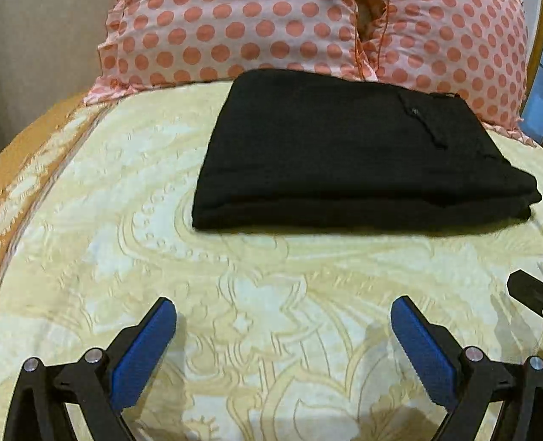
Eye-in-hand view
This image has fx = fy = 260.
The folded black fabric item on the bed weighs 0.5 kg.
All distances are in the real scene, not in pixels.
What distance separates the spot at pixel (407, 160) from the spot at pixel (505, 252)? 11.7cm
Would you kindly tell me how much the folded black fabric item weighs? 0.5 kg
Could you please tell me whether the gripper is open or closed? It is open.
Say how far the cream patterned bedspread at (243, 333) is from the spot at pixel (248, 188). 7.9cm
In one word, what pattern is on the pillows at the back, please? Dots
ok so the cream patterned bedspread at (243, 333) and the spot at pixel (407, 160), which one is further away from the camera in this shot the spot at pixel (407, 160)
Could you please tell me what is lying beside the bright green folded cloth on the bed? The folded cloth is black, not green.
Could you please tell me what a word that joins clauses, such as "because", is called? A conjunction.
How far is the spot at pixel (217, 124) beyond the spot at pixel (248, 188) as seen from the camera? 5.2cm
